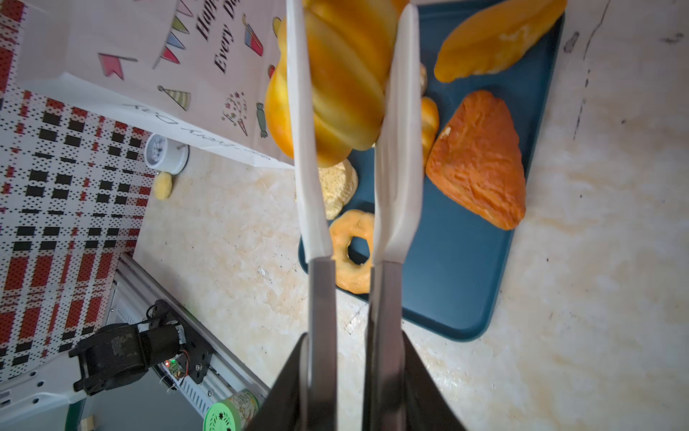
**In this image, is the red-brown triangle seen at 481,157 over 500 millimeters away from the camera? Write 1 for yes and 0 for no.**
0

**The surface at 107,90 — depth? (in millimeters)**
185 millimeters

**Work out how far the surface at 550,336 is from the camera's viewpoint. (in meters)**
0.250 meters

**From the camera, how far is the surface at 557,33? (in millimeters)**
261 millimeters

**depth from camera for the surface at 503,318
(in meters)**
0.269 meters

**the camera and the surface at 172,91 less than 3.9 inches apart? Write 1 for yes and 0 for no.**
0

